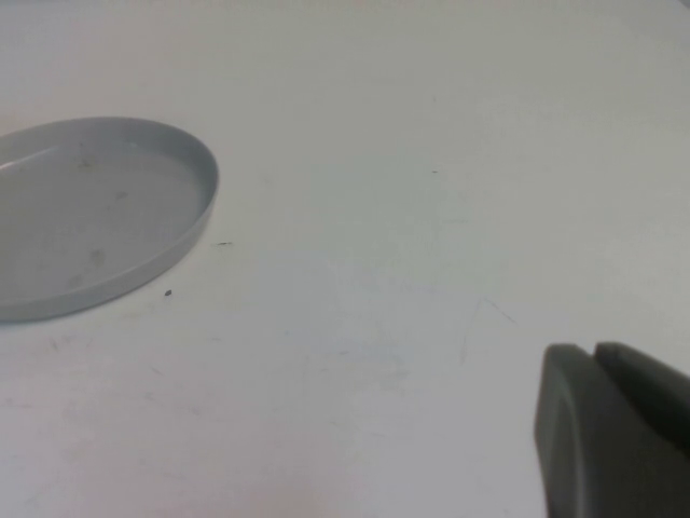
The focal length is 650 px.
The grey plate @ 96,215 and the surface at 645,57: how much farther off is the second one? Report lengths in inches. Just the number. 6.9
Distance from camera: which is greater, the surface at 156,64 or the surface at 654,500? surface at 156,64
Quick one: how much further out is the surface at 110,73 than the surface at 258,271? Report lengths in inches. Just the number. 8.1
